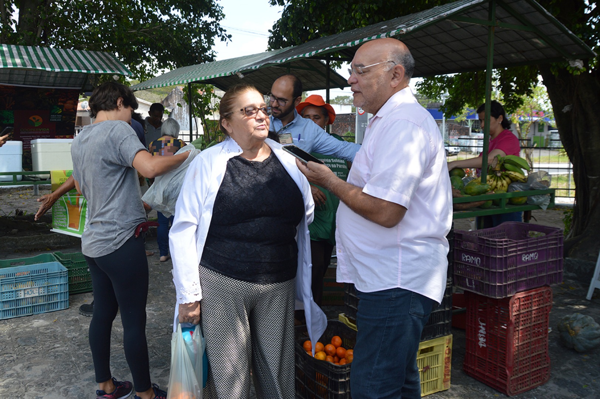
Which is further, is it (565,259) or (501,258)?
(565,259)

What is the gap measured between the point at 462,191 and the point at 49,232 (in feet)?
22.3

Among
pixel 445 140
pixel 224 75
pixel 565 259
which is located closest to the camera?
pixel 565 259

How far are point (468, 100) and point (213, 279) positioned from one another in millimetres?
9070

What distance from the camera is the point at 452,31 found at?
482 centimetres

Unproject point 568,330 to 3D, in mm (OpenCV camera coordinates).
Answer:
(2215, 1082, 3928)

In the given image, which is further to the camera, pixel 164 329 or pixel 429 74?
pixel 429 74

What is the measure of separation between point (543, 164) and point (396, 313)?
923 inches

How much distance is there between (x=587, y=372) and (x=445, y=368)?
1205mm

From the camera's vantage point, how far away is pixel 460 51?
5.30 m

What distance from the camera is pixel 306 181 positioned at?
257cm

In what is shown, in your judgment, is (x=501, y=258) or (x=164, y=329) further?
(x=164, y=329)

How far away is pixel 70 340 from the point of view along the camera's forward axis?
416 centimetres

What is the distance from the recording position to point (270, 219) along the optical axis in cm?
238

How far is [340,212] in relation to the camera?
2.16 meters

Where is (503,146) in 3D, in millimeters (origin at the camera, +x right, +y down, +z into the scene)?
(2063, -537, 4812)

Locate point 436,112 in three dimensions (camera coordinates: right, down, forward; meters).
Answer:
(8.77, -5.55, 30.47)

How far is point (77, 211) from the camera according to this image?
4.83 metres

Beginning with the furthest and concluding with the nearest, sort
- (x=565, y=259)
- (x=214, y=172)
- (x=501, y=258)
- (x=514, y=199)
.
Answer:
(x=565, y=259) > (x=514, y=199) > (x=501, y=258) > (x=214, y=172)

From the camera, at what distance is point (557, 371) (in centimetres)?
360

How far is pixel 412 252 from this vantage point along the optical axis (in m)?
1.92

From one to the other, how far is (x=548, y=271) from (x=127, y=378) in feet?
10.3

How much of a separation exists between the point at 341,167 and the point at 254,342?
1.86 metres
